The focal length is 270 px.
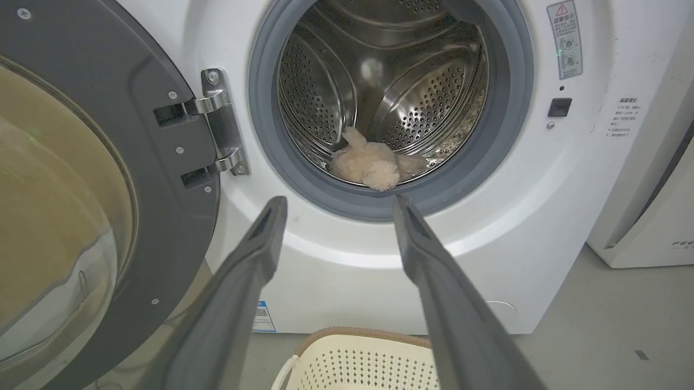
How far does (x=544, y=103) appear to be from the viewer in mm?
308

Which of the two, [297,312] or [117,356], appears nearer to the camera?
[117,356]

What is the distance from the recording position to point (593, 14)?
25.4 centimetres

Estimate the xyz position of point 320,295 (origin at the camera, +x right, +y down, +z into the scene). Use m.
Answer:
(-0.044, 0.196, 0.485)

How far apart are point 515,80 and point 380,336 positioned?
1.347 feet

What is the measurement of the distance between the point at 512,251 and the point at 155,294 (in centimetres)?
49.8

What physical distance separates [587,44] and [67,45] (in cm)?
49.6

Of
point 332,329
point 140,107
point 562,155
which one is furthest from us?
point 332,329

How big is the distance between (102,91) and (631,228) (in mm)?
996

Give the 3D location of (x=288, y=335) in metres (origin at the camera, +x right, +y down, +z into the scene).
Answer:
(-0.124, 0.327, 0.587)

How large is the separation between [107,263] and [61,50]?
17.7 cm

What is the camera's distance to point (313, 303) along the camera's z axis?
0.499 metres

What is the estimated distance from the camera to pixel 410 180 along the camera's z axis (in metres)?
0.464

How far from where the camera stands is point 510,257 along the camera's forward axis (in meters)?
0.410

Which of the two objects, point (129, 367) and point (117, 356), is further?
point (129, 367)

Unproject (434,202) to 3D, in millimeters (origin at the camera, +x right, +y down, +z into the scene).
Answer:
(132, 21, 388)

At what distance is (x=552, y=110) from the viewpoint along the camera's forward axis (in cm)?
31.1

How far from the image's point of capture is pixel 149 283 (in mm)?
310

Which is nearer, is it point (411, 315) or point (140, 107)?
point (140, 107)

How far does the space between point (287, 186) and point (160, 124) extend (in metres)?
0.174

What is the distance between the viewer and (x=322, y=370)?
0.457 meters

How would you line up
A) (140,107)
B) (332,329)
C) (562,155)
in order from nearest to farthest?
(140,107) < (562,155) < (332,329)

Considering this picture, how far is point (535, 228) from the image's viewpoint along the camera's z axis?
0.377 m
